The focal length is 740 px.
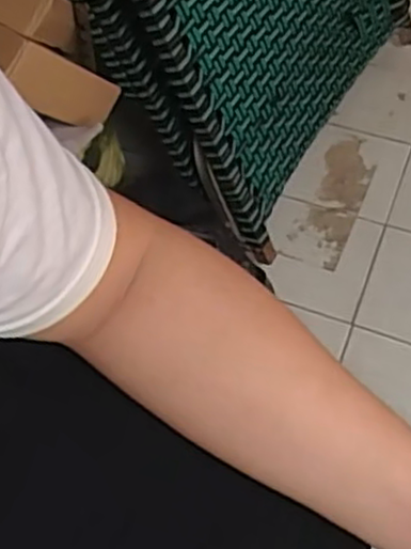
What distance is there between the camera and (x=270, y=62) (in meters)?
1.118

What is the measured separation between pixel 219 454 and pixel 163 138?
0.701 meters

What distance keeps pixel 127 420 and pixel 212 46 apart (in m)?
0.672

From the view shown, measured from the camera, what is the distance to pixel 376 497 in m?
0.428

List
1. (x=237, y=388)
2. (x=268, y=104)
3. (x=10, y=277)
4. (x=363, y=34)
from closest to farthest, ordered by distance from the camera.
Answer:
(x=10, y=277) → (x=237, y=388) → (x=268, y=104) → (x=363, y=34)

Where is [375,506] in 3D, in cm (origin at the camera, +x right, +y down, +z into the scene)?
(9.2, 12.2, 43.0)

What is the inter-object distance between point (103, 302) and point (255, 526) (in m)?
0.151

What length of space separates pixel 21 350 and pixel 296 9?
0.888 meters

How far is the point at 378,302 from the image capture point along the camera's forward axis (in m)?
1.177

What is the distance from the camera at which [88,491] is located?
1.493 ft

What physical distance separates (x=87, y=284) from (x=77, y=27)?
68.3 cm

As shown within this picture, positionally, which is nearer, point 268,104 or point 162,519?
point 162,519

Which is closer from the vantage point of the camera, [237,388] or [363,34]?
[237,388]

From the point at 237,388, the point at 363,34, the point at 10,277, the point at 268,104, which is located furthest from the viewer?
the point at 363,34

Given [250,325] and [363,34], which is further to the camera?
[363,34]

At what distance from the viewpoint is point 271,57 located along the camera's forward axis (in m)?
1.119

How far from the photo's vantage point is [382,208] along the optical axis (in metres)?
1.280

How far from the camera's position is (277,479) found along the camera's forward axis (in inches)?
17.42

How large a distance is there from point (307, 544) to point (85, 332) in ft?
0.555

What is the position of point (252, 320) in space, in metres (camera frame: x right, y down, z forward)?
(0.027, 0.025, 0.431)

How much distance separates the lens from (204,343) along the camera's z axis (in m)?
0.428

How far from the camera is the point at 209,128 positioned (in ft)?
3.343

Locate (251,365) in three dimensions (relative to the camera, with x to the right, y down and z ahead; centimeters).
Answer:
(2.6, 4.8, 42.5)
